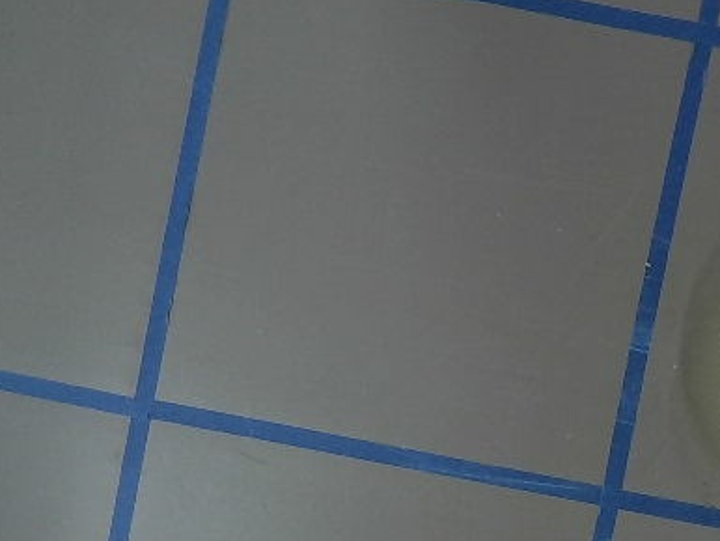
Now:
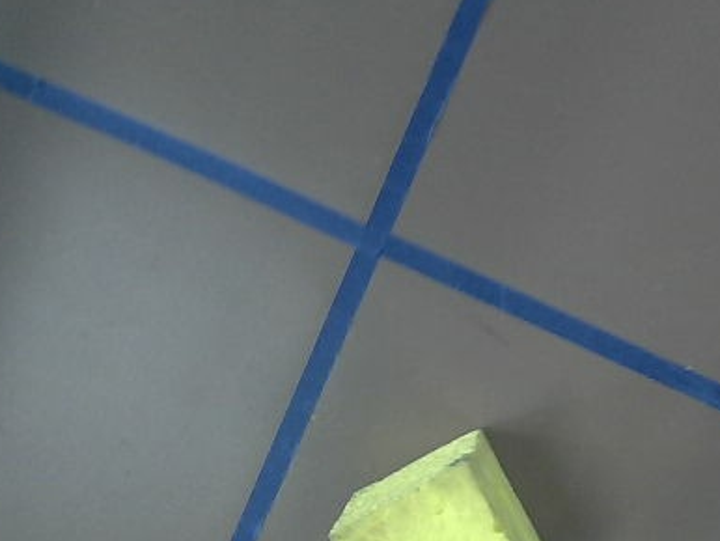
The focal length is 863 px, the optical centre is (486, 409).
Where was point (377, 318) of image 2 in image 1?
[158, 465]
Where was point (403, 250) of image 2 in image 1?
[167, 410]
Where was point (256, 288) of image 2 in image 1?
[62, 465]
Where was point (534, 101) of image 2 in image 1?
[236, 280]
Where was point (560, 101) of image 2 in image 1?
[255, 276]
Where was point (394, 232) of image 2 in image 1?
[157, 398]
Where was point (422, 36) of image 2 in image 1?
[144, 254]
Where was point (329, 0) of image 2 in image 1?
[71, 246]
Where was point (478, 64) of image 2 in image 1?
[189, 264]
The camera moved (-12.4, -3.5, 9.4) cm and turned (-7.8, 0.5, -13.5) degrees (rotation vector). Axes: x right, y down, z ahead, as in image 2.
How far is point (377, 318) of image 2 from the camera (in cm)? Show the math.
In image 1: (158, 465)
Lens distortion: small
Without the rotation = (158, 465) rotated by (7.8, -0.5, 13.5) degrees = (157, 268)
Parallax in x = 157 - 377 = -220 px
Pixels from centre = 157 - 486 = -329 px
Depth = (focal length * move right - pixels from centre * move ahead) / parallax = (863 * (-12.4) - (-329) * 9.4) / (-220) = (-10701.2 - (-3092.6)) / (-220) = -7608.6 / (-220) = 34.6 cm
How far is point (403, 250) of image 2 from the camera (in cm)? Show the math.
In image 1: (167, 410)
Lens distortion: small
Without the rotation = (167, 410) rotated by (7.8, -0.5, 13.5) degrees = (176, 215)
Parallax in x = 176 - 403 = -227 px
Pixels from centre = 176 - 486 = -310 px
Depth = (focal length * move right - pixels from centre * move ahead) / parallax = (863 * (-12.4) - (-310) * 9.4) / (-227) = (-10701.2 - (-2914)) / (-227) = -7787.2 / (-227) = 34.3 cm
